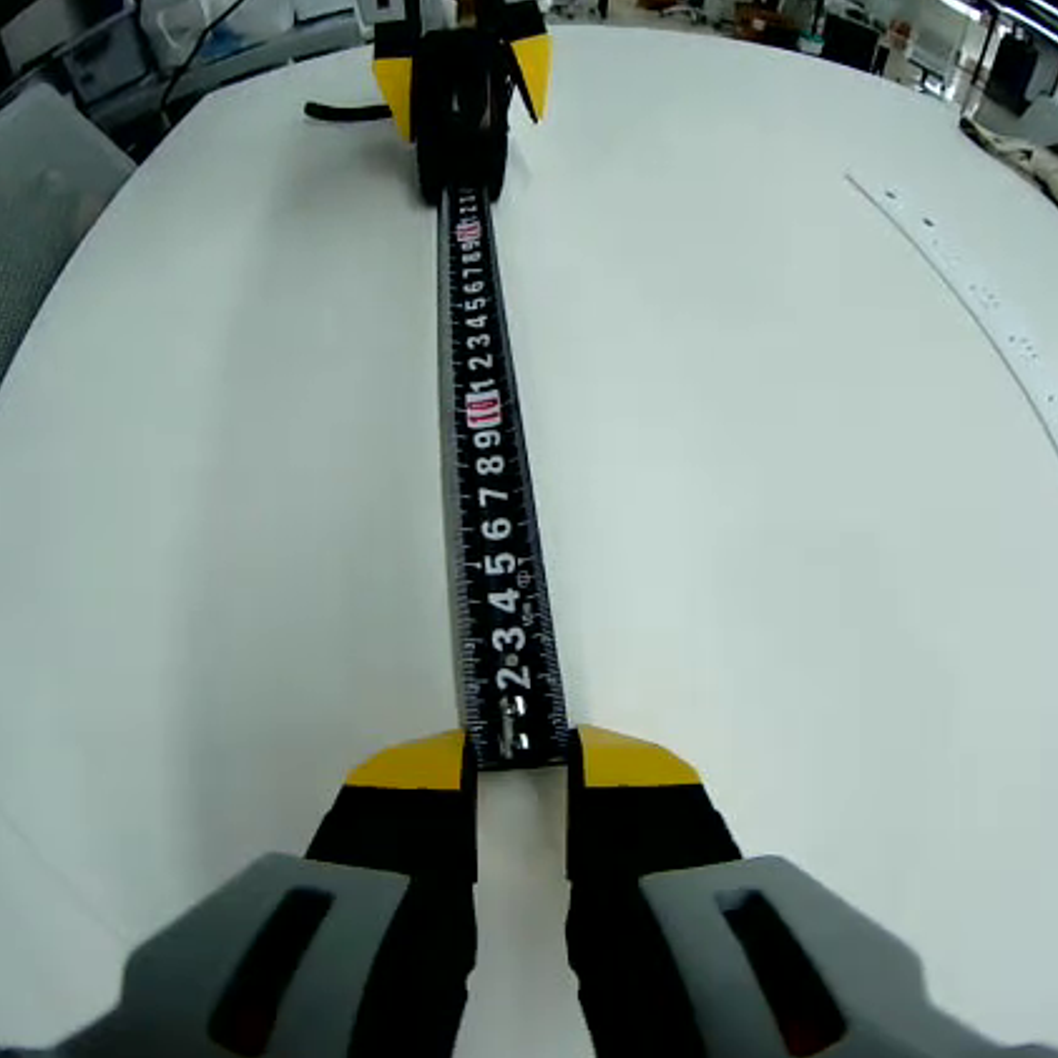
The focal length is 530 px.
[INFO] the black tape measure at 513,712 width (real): 23 millimeters.
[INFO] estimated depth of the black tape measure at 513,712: 116 millimeters.
